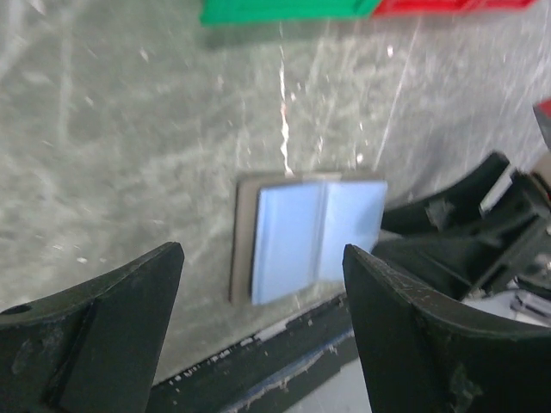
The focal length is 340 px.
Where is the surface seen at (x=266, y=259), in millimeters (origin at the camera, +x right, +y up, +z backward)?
(-6, -39, -259)

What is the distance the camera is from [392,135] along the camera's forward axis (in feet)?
1.071

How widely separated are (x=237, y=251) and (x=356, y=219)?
119 mm

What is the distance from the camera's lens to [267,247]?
25.6 cm

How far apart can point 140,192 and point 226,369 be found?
0.578 ft

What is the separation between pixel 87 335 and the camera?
7.9 centimetres

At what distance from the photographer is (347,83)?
0.895 feet

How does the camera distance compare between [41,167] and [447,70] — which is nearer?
[41,167]

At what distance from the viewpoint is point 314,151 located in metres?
0.274

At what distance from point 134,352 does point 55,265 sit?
11.3cm

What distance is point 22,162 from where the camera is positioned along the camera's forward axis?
165 millimetres

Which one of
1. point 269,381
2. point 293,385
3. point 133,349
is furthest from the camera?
point 293,385

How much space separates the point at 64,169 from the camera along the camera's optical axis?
0.176m

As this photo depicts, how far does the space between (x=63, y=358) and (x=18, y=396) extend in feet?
0.036

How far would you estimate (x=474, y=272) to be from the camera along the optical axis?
0.259m

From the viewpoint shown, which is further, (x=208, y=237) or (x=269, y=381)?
(x=269, y=381)

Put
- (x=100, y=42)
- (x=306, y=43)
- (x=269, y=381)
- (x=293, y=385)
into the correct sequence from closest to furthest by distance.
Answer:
(x=100, y=42), (x=306, y=43), (x=269, y=381), (x=293, y=385)

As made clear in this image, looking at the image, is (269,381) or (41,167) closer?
(41,167)

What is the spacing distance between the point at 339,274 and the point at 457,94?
0.793 feet

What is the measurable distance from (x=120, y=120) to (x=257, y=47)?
0.099 m

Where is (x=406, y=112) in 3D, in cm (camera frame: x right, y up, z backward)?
(12.9, 9.4, -32.8)

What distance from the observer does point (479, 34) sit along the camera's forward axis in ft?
1.189

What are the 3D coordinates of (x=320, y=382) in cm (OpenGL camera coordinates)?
(5.1, -19.3, -37.3)
